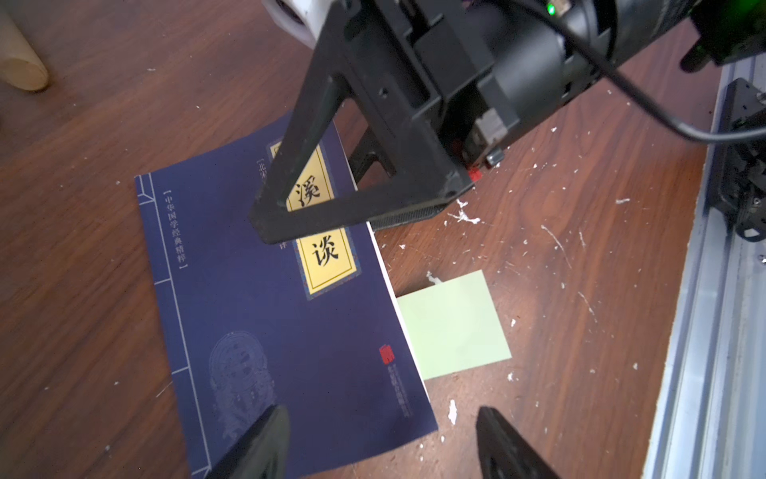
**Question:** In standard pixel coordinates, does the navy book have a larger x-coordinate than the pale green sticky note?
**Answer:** No.

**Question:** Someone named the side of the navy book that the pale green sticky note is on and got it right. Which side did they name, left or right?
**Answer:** Right.

